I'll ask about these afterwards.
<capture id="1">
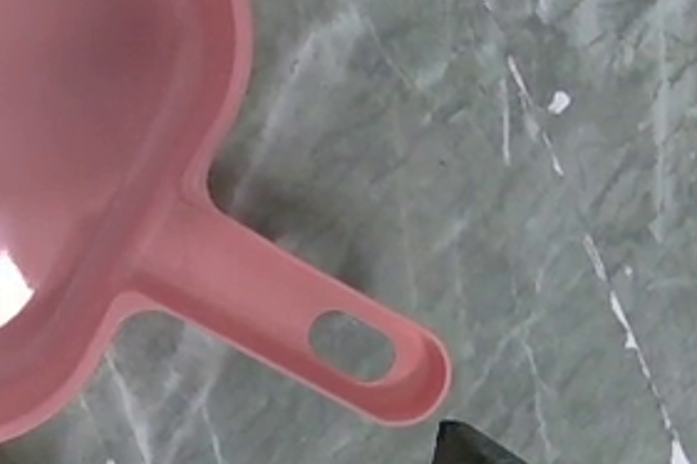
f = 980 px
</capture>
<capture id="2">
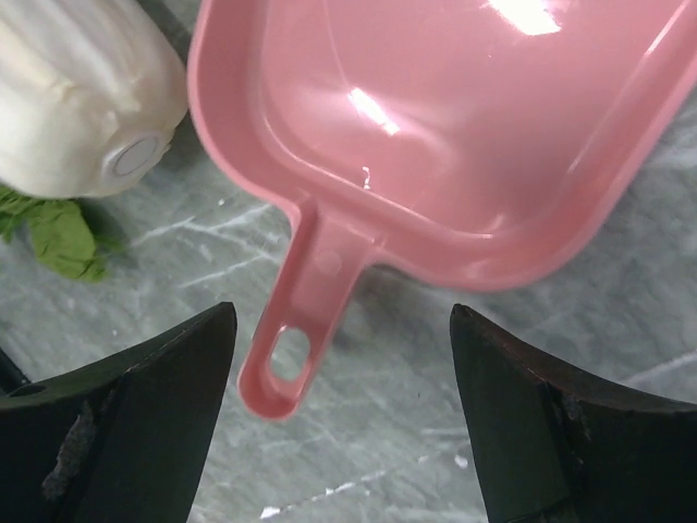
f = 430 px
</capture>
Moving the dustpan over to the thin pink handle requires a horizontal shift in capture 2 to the left.
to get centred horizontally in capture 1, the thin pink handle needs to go right.
